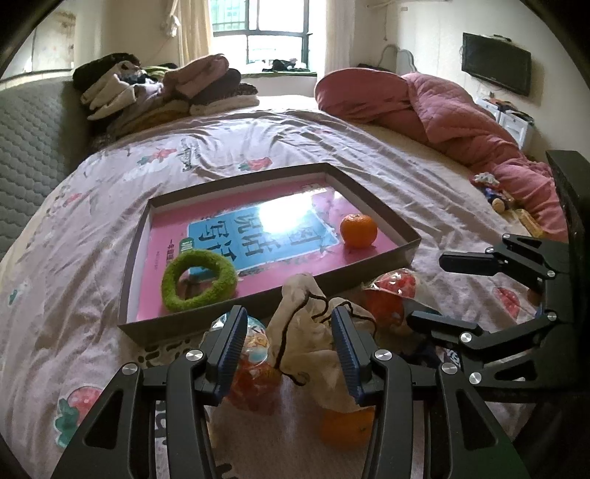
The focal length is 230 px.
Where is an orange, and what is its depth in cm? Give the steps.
Position in the image: (357, 228)
Edges: (358, 213), (358, 248)
Span in the image = 248 - 213 = 35 px
Actual span ≈ 3.7 cm
Distance = focal length × actual span / span in the image = 230 × 3.7 / 35 = 24.3 cm
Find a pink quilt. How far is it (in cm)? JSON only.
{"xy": [427, 108], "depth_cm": 55.1}
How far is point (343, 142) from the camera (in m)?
0.532
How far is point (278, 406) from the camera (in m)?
0.133
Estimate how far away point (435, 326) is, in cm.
11.8
